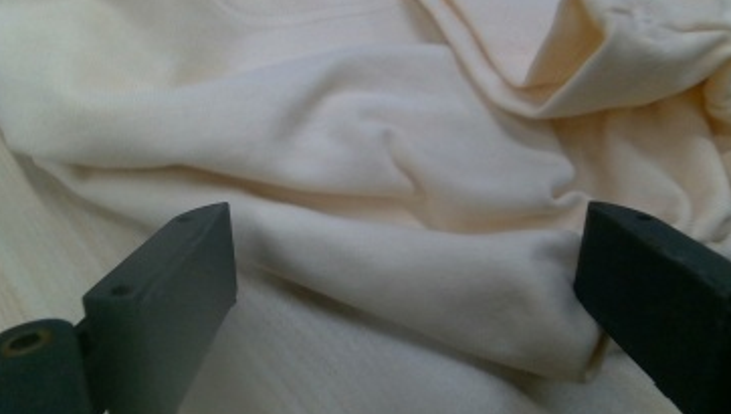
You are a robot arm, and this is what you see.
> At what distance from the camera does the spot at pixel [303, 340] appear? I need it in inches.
4.1 in.
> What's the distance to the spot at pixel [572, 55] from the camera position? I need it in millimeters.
113 mm.
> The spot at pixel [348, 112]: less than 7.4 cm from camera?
No.
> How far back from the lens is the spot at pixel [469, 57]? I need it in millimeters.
134 mm.
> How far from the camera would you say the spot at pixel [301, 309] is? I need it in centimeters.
10.8 cm.
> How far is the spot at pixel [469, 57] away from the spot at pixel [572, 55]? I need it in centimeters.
3.1 cm.
